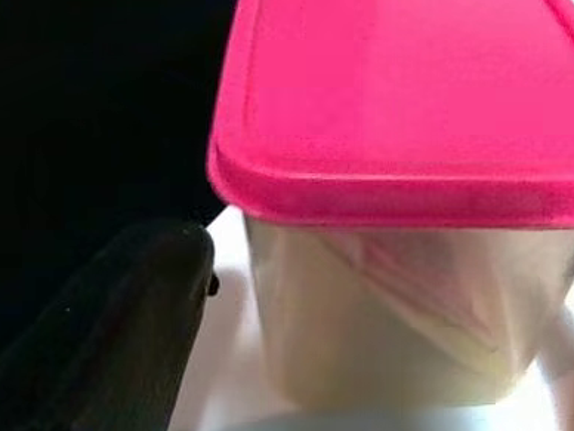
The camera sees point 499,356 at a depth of 10.8 centimeters.
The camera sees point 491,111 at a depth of 8.8 centimeters.
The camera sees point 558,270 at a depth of 9.9 centimeters.
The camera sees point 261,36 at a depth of 10.7 centimeters.
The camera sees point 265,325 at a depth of 11.6 centimeters.
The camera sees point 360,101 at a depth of 9.1 centimeters.
